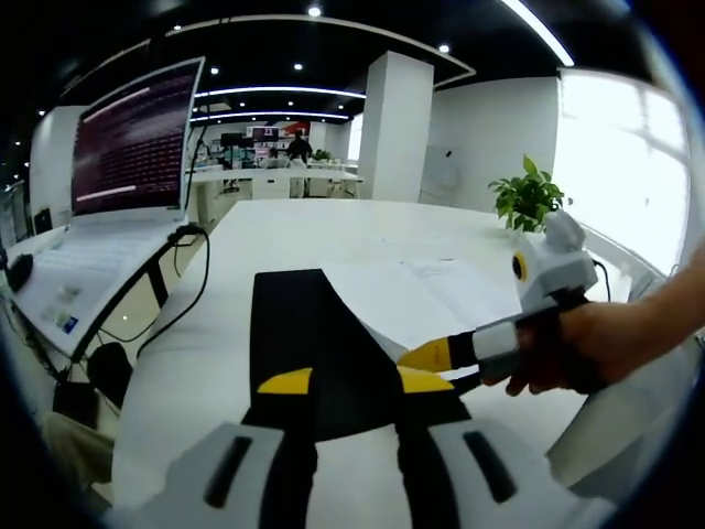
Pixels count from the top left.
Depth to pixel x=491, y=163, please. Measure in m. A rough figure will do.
Approximately 2.5 m.
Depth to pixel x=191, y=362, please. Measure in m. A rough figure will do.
Approximately 0.2 m.
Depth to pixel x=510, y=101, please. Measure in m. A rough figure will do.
Approximately 1.9 m.
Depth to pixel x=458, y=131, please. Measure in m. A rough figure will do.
Approximately 2.9 m.
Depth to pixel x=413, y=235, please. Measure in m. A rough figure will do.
Approximately 0.7 m.
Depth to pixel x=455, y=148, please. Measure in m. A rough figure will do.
Approximately 3.0 m.
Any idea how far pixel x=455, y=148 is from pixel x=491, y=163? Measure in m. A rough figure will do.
Approximately 0.7 m.
